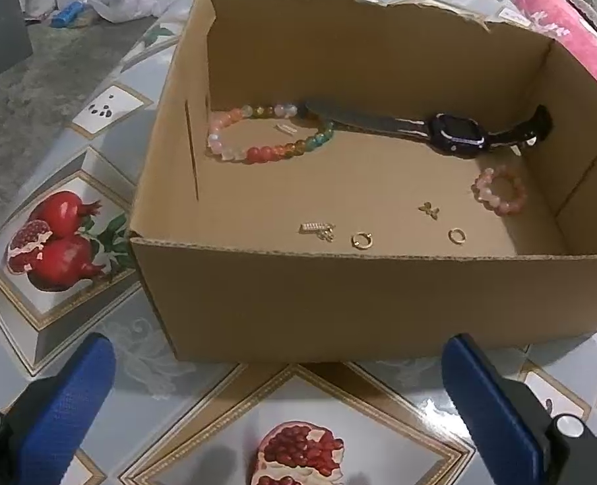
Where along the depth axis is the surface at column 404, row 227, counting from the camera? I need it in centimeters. 25.9 cm
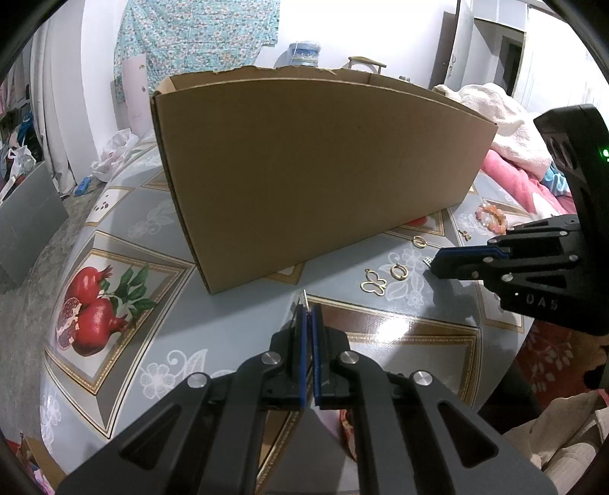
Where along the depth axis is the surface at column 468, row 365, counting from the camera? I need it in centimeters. 10.7 cm
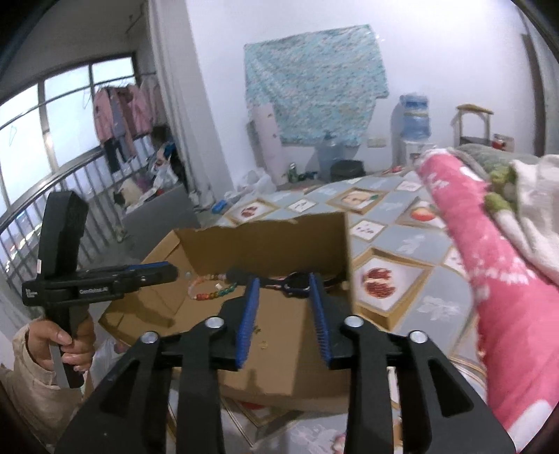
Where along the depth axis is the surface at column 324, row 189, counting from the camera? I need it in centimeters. 61.8 cm
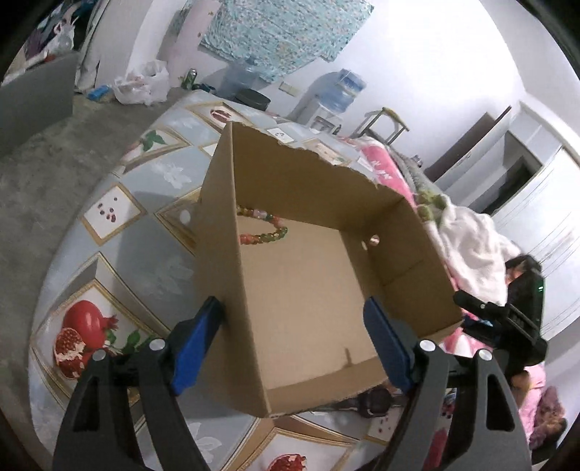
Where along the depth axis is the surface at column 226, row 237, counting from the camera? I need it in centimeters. 12.1 cm
